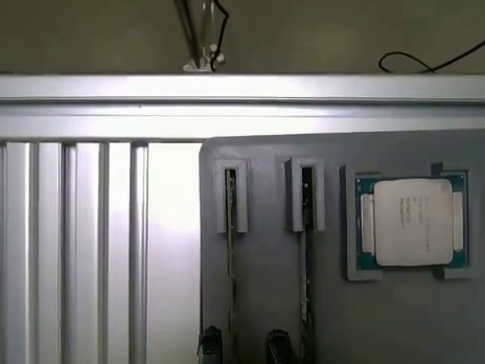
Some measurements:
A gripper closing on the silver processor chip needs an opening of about 3.8 centimeters.
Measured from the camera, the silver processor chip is 19.7 centimeters away.
